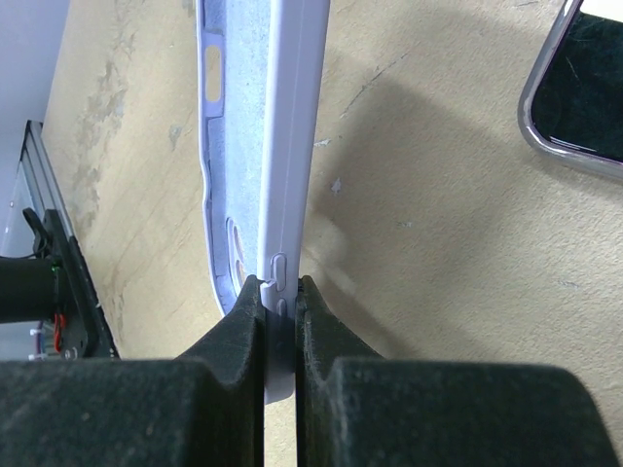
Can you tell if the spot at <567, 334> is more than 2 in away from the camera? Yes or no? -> yes
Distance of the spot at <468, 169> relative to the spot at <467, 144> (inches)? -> 0.3 in
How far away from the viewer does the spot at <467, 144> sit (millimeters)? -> 142 mm
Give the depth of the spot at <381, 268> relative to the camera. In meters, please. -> 0.162 m
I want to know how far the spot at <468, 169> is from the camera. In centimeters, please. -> 14.1 cm
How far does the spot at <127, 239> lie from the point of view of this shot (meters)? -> 0.329 m
